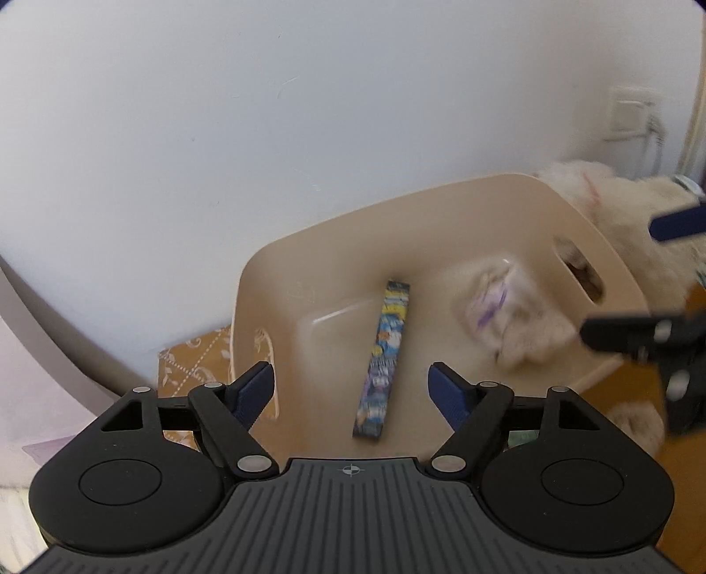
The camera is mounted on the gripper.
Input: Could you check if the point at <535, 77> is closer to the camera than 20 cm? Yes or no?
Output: No
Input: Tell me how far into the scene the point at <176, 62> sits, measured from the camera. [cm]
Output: 20.0 cm
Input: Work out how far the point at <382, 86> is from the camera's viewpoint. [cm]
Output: 26.6 cm
